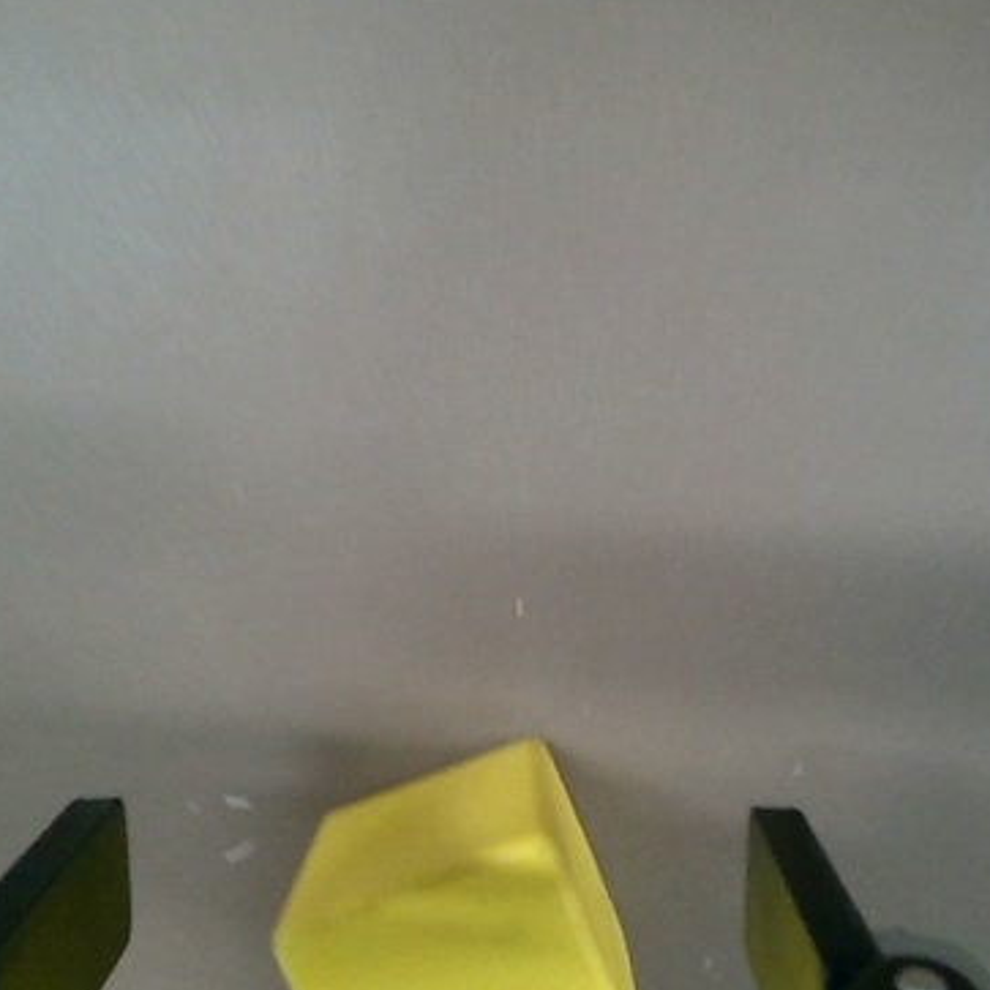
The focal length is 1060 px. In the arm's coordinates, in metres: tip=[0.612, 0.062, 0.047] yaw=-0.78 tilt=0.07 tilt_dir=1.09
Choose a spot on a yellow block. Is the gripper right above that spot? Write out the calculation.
Yellow block: pixel (451, 955)
Where the gripper would land: (467, 729)
Offset right in the picture ≈ -0.001 m
Offset up in the picture ≈ -0.026 m
Picture right, in the arm's axes = (cos(yaw), sin(yaw)) = (cos(-0.78), sin(-0.78)) = (0.711, -0.703)
Picture up, in the arm's axes = (-sin(yaw), cos(yaw)) = (0.703, 0.711)
Move = offset right × picture right + offset up × picture up = -0.001 × (0.711, -0.703) + (-0.026) × (0.703, 0.711) = (-0.019, -0.018) m
New position = tip + move = (0.612, 0.062) + (-0.019, -0.018) = (0.593, 0.044) m
Distance to move = √((-0.019)² + (-0.018)²) = 0.026 m
Lined up (within 0.02 m)? 0.026 ≥ 0.02, so no
